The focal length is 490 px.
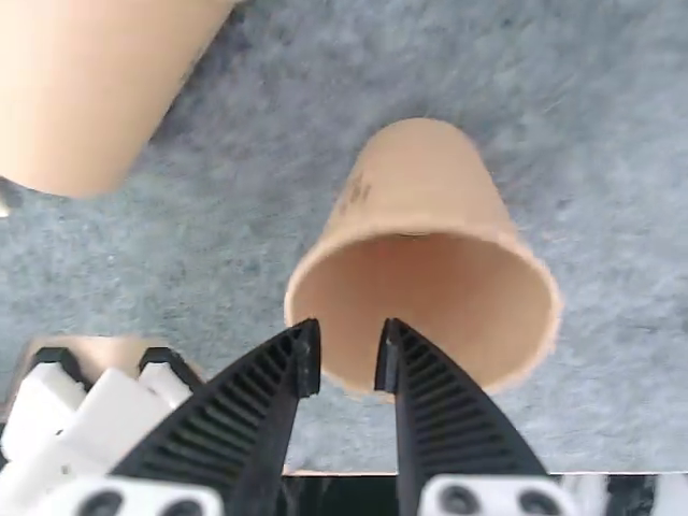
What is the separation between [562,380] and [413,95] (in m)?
0.17

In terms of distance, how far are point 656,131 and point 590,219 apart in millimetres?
44

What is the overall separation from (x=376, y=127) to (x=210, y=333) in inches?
5.43

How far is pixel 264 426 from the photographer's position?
0.09 metres

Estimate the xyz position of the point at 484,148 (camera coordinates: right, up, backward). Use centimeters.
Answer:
(6.2, 4.4, -20.8)

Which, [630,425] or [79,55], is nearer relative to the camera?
[79,55]

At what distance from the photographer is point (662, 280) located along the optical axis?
0.780 feet

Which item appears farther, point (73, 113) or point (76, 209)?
point (76, 209)

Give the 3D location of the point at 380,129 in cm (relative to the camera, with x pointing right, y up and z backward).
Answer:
(1.8, 5.3, -20.8)

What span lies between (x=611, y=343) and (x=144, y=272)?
241 millimetres

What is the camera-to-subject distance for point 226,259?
0.24 metres

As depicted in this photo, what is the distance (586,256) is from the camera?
23.2 centimetres

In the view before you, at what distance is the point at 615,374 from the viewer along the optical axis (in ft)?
0.87

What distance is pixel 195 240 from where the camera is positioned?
23.3 cm

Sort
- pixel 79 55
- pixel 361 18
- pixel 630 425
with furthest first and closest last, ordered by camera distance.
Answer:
pixel 630 425
pixel 361 18
pixel 79 55

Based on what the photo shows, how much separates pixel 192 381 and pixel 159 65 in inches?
7.07

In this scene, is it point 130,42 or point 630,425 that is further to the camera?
point 630,425

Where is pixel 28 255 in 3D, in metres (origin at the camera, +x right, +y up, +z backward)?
(-0.150, -0.001, -0.237)

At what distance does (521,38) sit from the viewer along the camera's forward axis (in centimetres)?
18.8

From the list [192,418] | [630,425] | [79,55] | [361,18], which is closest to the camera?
[192,418]

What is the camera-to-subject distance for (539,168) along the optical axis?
0.694 ft

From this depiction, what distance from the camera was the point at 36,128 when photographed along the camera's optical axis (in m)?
0.15

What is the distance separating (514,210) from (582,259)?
4.4cm
